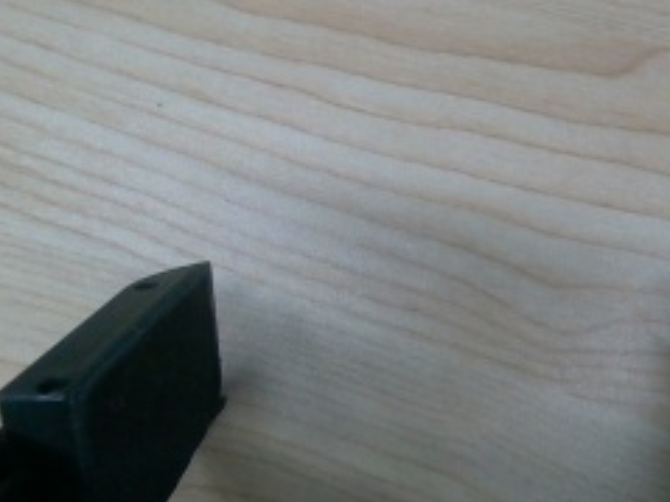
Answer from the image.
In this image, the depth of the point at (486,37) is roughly 137 millimetres.
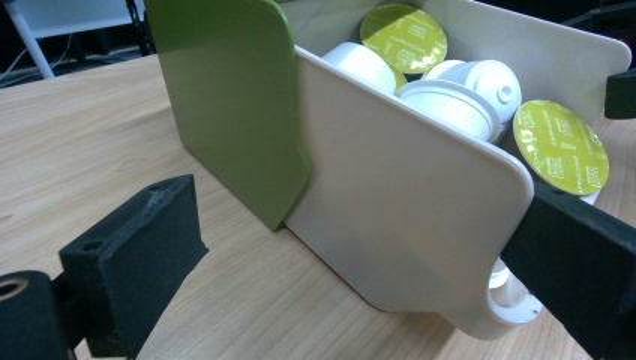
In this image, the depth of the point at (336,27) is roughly 198 millimetres.
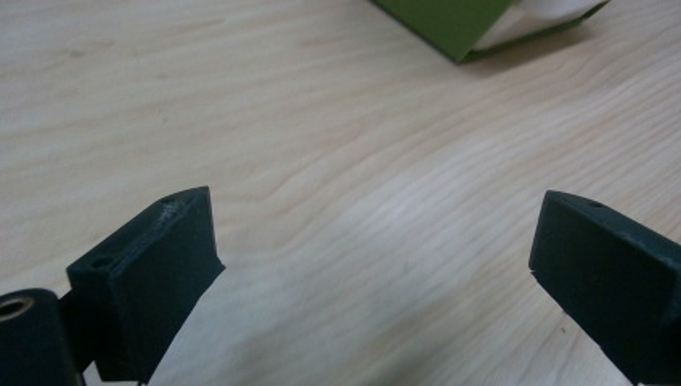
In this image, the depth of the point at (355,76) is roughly 211 millimetres.
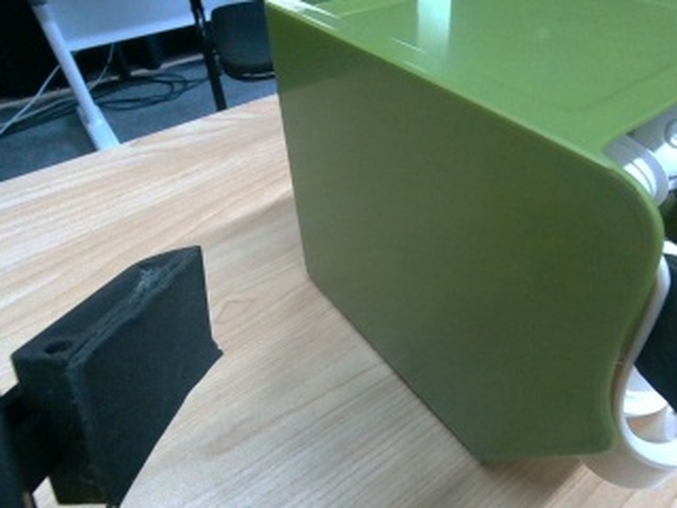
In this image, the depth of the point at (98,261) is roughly 255 millimetres.
